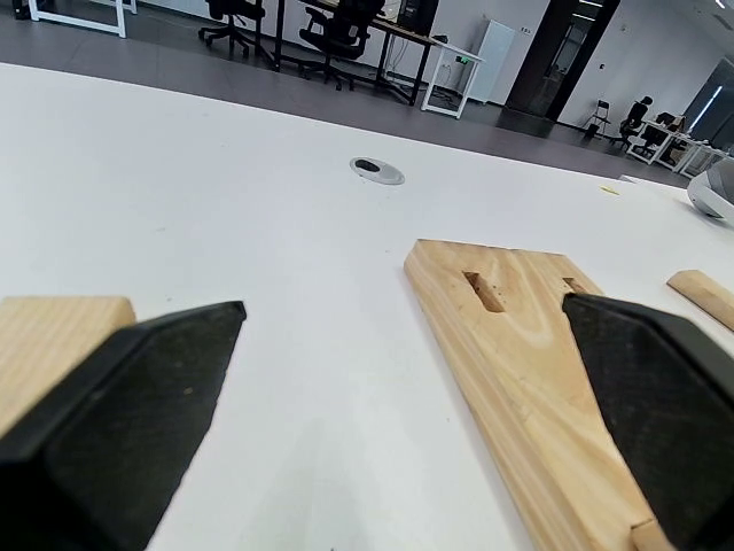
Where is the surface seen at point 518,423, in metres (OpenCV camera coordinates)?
(0.056, 0.056, 0.149)

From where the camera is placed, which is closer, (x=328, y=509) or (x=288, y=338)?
(x=328, y=509)

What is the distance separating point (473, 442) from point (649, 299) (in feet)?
1.004

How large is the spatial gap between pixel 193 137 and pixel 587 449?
0.366 meters

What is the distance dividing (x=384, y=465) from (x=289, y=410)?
0.045 meters

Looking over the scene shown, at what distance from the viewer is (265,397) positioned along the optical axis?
0.146 metres

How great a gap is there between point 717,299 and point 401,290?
1.132 ft

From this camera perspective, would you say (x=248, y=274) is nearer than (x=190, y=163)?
Yes

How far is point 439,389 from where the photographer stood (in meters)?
0.179

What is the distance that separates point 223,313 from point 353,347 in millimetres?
104

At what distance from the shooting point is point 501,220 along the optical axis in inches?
15.52

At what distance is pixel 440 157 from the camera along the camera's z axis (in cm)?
50.6

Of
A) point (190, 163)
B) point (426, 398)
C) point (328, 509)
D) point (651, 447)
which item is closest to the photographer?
point (651, 447)

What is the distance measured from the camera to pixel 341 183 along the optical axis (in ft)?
1.099

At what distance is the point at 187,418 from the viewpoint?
0.234 ft

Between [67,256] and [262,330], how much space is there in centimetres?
10.4

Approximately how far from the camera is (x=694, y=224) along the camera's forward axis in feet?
2.300

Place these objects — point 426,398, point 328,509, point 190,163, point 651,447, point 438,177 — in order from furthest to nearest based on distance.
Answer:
point 438,177 → point 190,163 → point 426,398 → point 328,509 → point 651,447

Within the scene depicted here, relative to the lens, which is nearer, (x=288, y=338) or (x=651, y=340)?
(x=651, y=340)

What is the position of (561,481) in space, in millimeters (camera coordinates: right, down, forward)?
(65, 71, 131)

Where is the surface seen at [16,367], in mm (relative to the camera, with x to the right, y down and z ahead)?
(-111, 22, 102)

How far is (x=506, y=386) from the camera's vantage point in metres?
0.163

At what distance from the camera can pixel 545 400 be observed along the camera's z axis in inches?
6.34
